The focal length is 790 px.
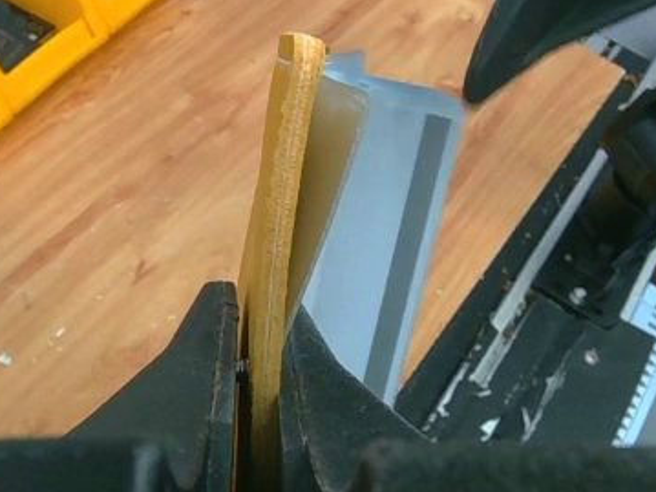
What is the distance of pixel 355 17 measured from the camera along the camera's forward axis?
796 millimetres

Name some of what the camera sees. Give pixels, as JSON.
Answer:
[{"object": "mustard-yellow folding leather-look card holder", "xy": [282, 181]}]

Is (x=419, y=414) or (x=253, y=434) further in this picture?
(x=419, y=414)

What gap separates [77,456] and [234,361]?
7.0cm

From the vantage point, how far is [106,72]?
2.256ft

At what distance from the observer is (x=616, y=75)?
32.59 inches

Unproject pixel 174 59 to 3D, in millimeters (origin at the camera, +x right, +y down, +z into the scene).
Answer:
(-142, -172, 712)

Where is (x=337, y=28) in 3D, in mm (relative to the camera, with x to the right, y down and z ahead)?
(8, -217, 780)

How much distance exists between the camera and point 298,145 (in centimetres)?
9.1

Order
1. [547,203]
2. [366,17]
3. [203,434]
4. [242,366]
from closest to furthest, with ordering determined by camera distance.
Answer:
1. [203,434]
2. [242,366]
3. [547,203]
4. [366,17]

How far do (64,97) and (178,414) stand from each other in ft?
2.059

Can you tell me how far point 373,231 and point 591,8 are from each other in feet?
0.248

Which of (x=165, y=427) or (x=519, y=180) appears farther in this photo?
(x=519, y=180)

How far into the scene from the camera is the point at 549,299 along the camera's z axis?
0.651 metres

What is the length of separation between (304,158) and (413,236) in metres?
0.111

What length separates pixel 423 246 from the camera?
0.678 feet

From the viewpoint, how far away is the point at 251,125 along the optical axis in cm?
68.8

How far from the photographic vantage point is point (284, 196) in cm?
9.3
